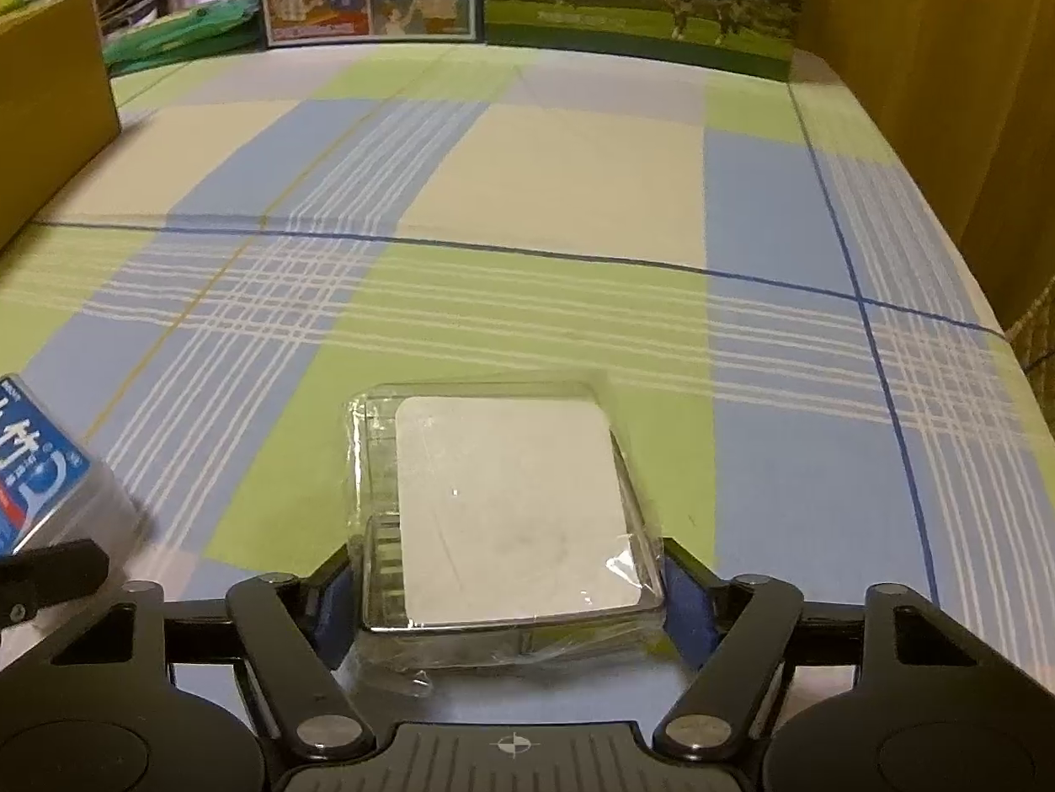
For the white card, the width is 5 cm.
